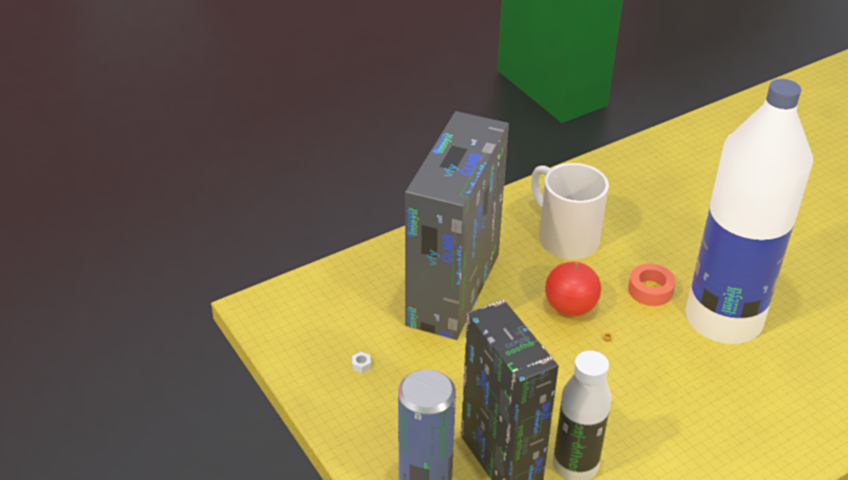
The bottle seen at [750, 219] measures 8.6 cm across.
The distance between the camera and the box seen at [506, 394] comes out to 100.7 cm.
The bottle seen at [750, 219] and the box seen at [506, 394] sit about 32.8 cm from each other.
